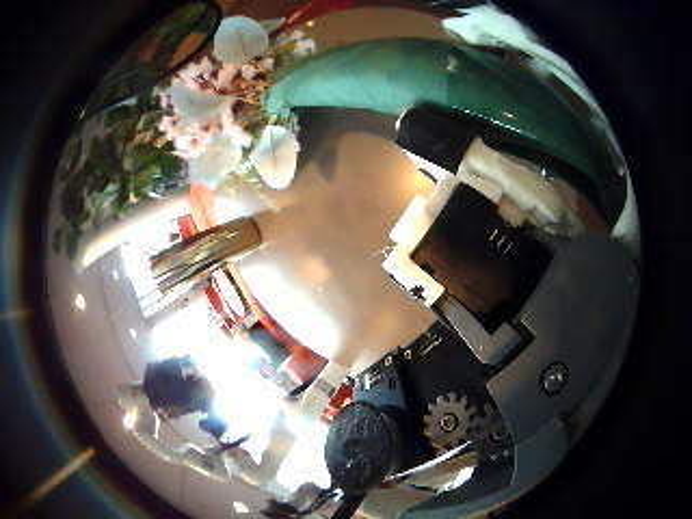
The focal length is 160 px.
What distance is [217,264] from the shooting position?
0.327m

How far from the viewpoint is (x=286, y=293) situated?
1.462ft

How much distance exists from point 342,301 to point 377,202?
0.692 ft

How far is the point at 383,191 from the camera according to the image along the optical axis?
0.202 meters

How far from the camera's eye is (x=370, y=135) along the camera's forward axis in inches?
6.95

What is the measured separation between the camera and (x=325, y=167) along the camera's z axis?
23.0cm

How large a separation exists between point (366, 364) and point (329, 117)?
53.7cm

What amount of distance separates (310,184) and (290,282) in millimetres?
253

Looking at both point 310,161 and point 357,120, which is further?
point 310,161

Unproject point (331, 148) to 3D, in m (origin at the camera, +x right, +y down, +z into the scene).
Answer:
(-0.014, -0.157, 0.211)

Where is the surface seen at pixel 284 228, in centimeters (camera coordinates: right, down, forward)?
(-12.3, -6.0, 33.8)

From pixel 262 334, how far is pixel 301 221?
1156mm

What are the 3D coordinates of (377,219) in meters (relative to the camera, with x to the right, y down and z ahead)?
(0.050, -0.051, 0.223)

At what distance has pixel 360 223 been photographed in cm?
24.1

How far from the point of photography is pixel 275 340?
109.8 centimetres

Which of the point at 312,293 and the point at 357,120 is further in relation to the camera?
the point at 312,293

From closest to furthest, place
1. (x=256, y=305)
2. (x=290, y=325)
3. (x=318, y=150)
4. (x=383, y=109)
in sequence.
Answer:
(x=383, y=109) < (x=318, y=150) < (x=290, y=325) < (x=256, y=305)

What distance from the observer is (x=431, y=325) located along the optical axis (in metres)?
0.241

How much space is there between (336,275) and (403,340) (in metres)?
0.185

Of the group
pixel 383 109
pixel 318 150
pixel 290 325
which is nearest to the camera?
pixel 383 109

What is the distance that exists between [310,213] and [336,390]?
2.027 feet

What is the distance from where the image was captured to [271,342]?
1.073 m
